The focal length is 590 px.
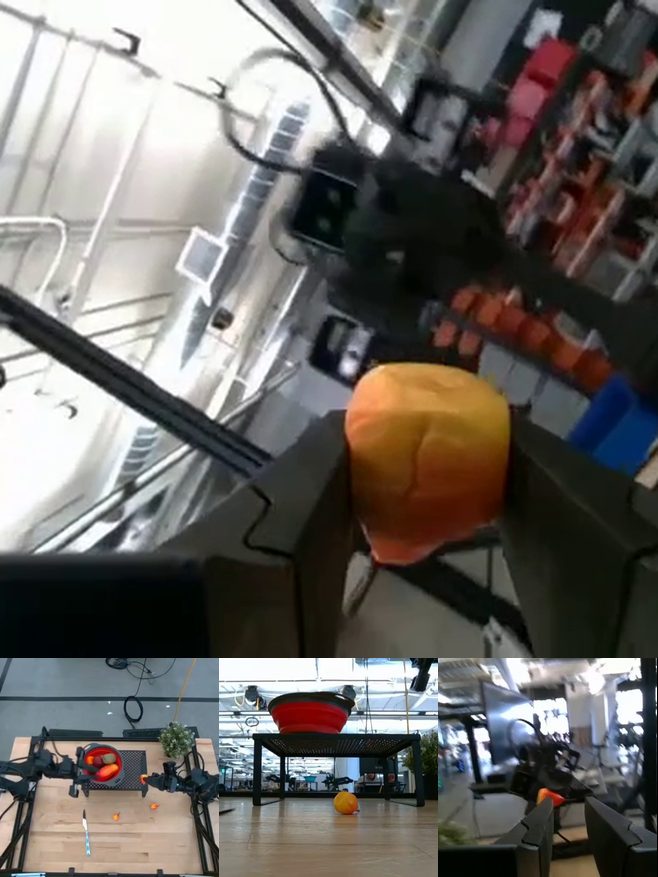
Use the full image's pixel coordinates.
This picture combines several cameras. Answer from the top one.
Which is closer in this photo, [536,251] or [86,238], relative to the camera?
[536,251]

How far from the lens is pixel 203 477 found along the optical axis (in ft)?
17.621

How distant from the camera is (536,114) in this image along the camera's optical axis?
80.96 inches

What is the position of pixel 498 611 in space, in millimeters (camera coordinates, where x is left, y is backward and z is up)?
(-197, -672, -329)

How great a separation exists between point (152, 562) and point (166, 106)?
3.870 m

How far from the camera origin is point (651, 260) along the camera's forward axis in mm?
2066

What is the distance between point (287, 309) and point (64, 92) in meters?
2.669

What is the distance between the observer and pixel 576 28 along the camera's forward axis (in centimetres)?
424.0

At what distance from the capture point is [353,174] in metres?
0.363

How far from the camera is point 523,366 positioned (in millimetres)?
2688

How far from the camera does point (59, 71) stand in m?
2.802

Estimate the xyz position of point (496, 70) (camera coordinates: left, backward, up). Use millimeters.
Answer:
(-1324, -4580, 2040)

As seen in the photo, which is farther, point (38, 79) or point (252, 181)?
point (252, 181)

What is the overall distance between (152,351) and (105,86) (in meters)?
2.074

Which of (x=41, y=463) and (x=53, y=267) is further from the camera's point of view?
(x=41, y=463)

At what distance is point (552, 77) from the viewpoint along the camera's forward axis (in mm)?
2026

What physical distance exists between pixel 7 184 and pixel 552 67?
245.0 cm

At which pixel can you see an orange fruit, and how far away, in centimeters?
(424, 455), 8.9 centimeters
